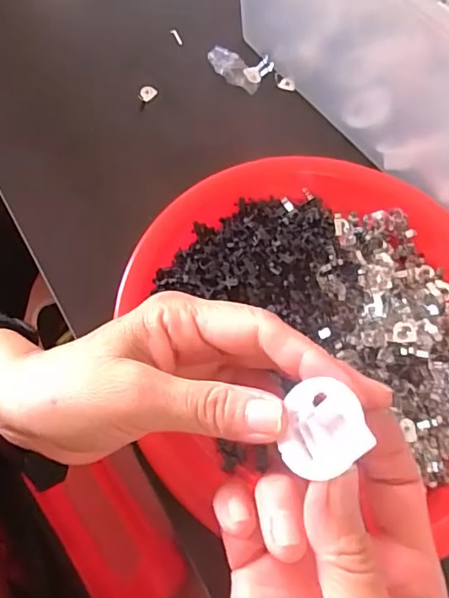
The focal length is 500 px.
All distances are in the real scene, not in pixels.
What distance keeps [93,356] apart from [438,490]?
20.2 centimetres

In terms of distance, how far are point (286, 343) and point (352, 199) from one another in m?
0.178

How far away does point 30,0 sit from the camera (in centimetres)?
38.8

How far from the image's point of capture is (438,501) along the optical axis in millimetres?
296

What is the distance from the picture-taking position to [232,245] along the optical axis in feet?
1.053

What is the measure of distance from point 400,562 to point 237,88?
317mm

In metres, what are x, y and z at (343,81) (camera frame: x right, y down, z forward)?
(0.091, -0.169, 0.379)

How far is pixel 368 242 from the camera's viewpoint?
33.6 centimetres

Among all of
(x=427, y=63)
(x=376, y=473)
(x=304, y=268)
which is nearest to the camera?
(x=376, y=473)

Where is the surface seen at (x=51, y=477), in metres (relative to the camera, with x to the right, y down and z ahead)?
(-0.101, 0.101, 0.299)

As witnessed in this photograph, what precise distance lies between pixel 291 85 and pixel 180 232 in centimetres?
16.2

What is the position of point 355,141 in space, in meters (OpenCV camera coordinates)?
(0.095, -0.118, 0.370)

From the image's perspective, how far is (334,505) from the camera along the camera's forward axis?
0.178 m

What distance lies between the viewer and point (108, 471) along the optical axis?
0.805 m

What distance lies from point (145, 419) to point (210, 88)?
0.923ft

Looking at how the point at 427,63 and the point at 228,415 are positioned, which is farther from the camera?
the point at 427,63

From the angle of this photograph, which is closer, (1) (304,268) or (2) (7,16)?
(1) (304,268)

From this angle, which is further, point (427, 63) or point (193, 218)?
point (427, 63)

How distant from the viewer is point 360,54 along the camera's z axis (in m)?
0.379

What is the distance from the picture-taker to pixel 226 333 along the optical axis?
211mm

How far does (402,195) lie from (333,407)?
199 mm

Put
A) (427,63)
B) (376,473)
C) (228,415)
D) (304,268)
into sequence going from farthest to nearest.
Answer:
1. (427,63)
2. (304,268)
3. (376,473)
4. (228,415)

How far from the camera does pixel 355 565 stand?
17.7 cm
